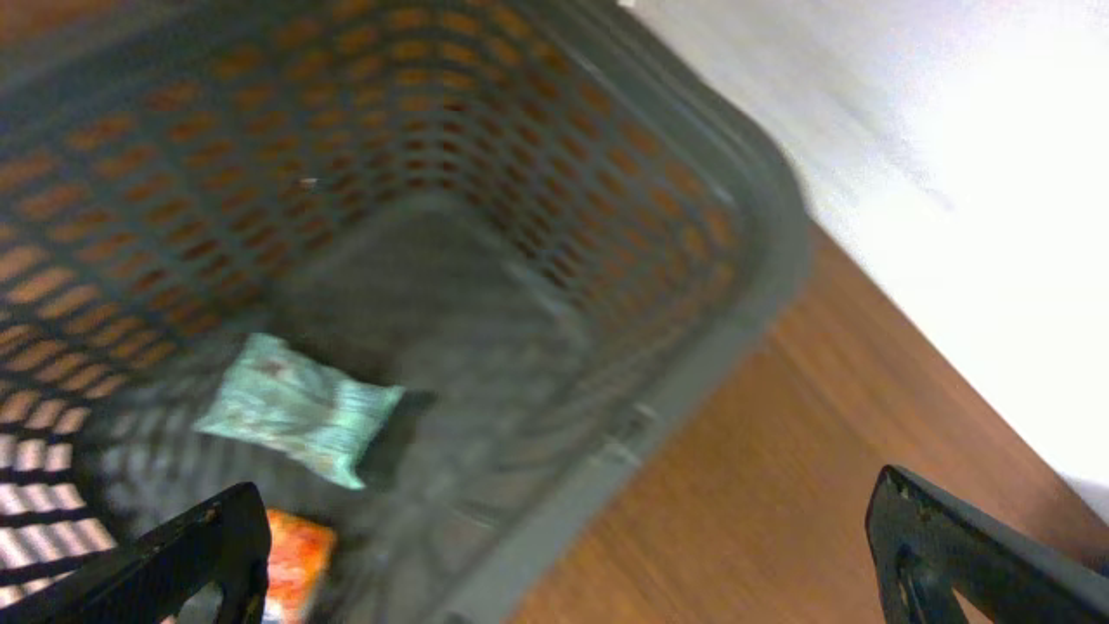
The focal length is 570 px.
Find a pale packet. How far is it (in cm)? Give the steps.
Pixel: (304, 413)
Opposite edges: (224, 379), (372, 438)
Apparent size = sqrt((372 - 224)**2 + (438 - 379)**2) = 159 px
Real size ~ 11.7 cm
Distance = focal length * real size / apparent size = 570 * 11.7 / 159 = 41.9 cm
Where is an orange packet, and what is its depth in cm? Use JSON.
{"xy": [297, 555], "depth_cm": 37.5}
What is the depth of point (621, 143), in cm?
34.0
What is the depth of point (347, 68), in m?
0.357
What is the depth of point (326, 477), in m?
0.419
